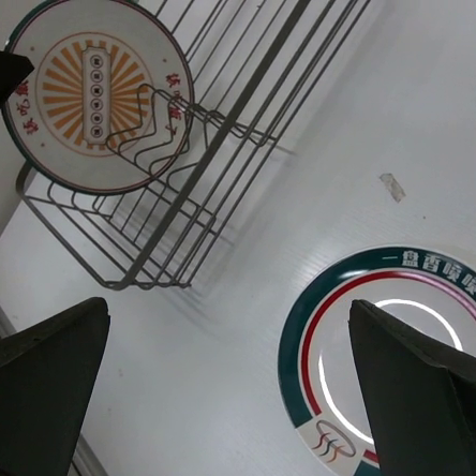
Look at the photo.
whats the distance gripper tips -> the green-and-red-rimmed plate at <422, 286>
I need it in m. 0.220
